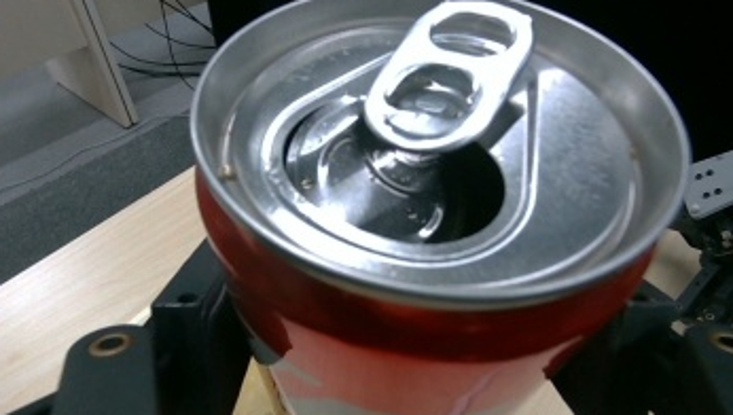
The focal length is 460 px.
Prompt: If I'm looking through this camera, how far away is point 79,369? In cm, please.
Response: 6.1 cm

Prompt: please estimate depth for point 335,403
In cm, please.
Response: 7.2 cm

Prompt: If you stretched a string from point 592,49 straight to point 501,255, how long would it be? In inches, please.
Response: 1.9 in

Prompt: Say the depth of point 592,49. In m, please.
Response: 0.085 m

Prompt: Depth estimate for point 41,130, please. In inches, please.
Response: 65.8 in

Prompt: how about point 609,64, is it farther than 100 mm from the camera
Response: No

